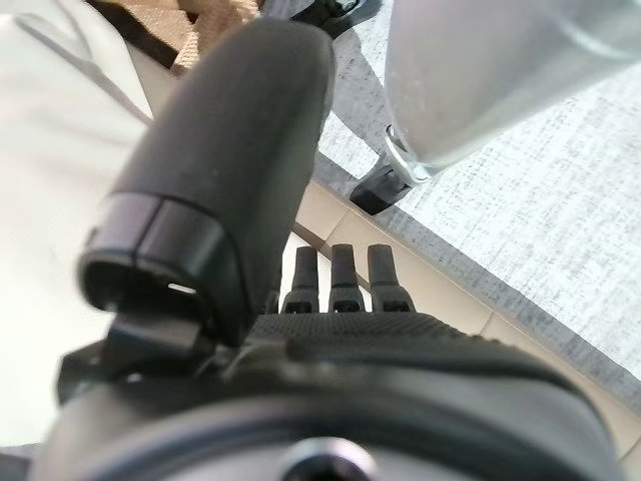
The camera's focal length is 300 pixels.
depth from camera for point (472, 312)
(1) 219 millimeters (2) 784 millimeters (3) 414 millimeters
3
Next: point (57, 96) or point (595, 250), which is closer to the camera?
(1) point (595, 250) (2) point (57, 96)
2
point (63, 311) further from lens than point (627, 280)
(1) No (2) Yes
1
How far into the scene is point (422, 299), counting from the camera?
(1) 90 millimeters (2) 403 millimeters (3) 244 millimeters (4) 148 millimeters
2
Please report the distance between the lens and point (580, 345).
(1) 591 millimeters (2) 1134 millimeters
1
